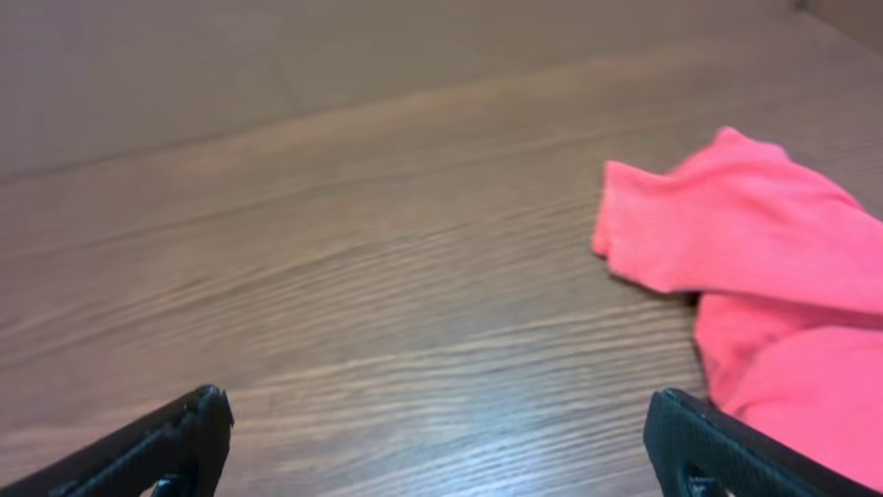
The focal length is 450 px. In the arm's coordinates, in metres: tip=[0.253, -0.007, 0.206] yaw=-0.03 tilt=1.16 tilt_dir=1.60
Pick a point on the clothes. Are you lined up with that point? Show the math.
Clothes: at (773, 276)
Where the gripper would land if lowered vertically: below the picture
Gap right in the picture ~ 0.196 m
Gap up in the picture ~ 0.140 m
Picture right, in the arm's axes = (cos(yaw), sin(yaw)) = (cos(-0.03), sin(-0.03)) = (1.000, -0.030)
Picture up, in the arm's axes = (-sin(yaw), cos(yaw)) = (0.030, 1.000)
Move = gap right * picture right + gap up * picture up = 0.196 * (1.000, -0.030) + 0.140 * (0.030, 1.000) = (0.200, 0.134) m
Target = tip + move = (0.253, -0.007) + (0.200, 0.134) = (0.453, 0.127) m
Distance to move = sqrt(0.200**2 + 0.134**2) = 0.241 m
Lined up (within 0.02 m)? 0.241 >= 0.02, so no
